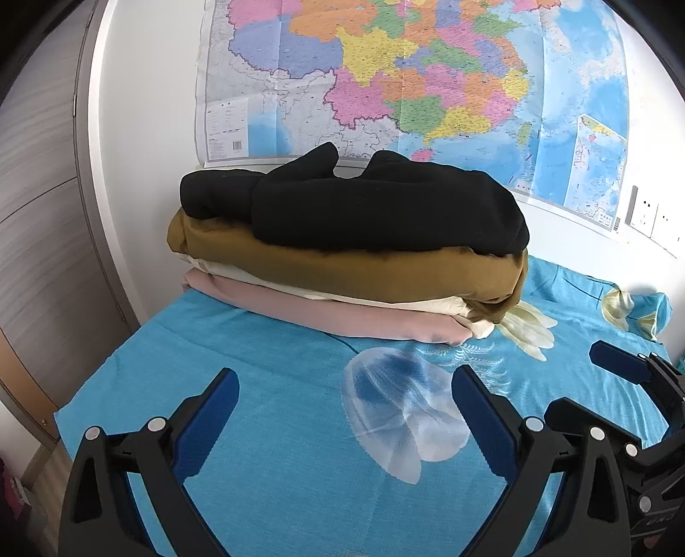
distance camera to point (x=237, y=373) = 9.2 inches
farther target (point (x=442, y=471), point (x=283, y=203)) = Point (x=283, y=203)
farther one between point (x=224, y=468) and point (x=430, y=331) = Point (x=430, y=331)
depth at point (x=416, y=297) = 9.2 inches
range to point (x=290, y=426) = 7.7 inches
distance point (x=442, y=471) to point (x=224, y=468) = 6.7 inches
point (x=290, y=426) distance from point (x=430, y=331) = 6.5 inches
